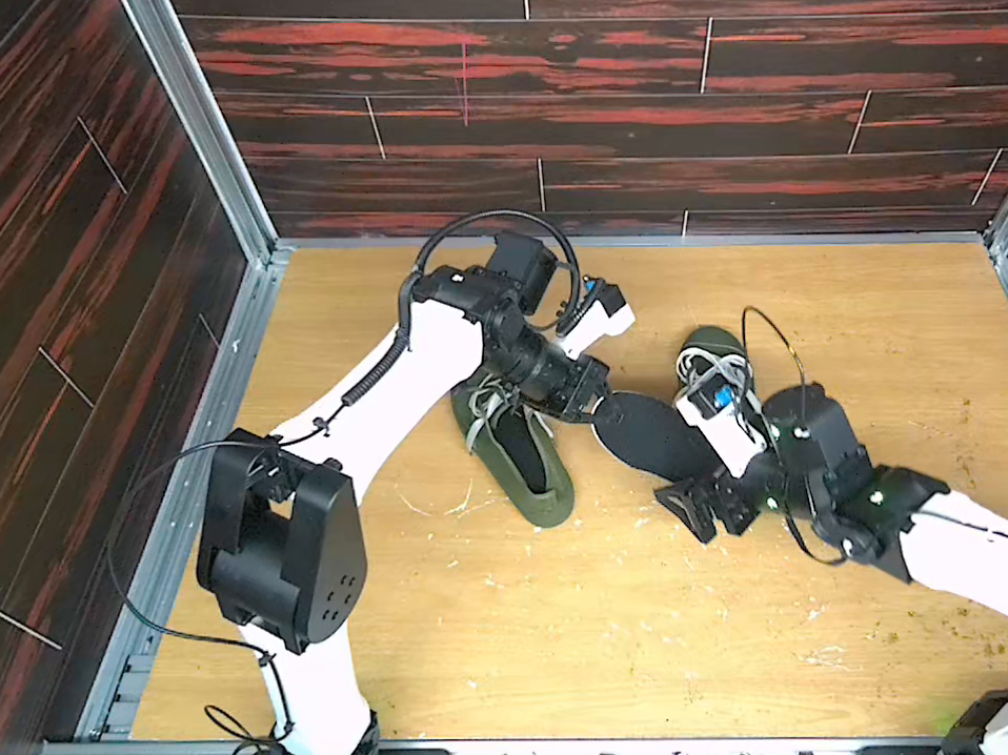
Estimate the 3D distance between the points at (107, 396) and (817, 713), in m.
0.856
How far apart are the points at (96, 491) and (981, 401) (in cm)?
109.8
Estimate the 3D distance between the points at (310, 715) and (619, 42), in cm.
79.5
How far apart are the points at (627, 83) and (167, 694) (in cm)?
88.5
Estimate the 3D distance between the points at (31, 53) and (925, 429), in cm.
110.3
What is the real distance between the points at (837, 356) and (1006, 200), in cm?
38.8
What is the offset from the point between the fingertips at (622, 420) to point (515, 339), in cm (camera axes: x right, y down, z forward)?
-10.0, -9.0, -13.3
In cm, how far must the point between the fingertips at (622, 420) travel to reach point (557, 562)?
20.9
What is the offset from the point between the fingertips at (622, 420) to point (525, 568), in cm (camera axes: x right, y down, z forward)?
-11.0, 18.3, 7.7
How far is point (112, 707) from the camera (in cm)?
82.5
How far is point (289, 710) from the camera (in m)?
0.586
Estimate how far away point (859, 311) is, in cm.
114.6
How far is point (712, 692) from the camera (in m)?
0.815
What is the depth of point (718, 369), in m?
0.955
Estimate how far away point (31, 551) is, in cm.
76.0
